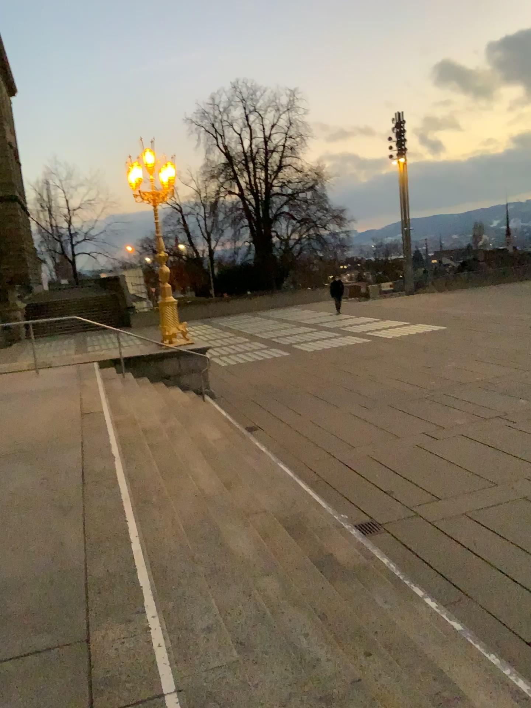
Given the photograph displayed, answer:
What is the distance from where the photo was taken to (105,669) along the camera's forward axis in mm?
2475

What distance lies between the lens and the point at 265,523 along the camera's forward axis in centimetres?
489

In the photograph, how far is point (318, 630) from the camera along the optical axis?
337 cm

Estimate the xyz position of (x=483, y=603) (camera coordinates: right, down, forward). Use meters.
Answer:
(1.66, 1.94, 4.46)

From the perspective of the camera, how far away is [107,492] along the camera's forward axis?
4.43 metres

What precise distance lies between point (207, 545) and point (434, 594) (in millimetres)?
1859

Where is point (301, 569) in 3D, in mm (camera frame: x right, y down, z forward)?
(265, 1595, 4199)

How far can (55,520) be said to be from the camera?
4035 millimetres

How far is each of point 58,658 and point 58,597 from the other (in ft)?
1.74

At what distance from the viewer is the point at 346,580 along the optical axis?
4293 millimetres

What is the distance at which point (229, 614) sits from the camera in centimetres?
323

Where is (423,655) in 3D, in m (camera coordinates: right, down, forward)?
(0.93, 1.80, 3.43)

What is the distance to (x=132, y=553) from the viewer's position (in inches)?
139

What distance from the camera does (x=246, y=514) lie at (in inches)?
193
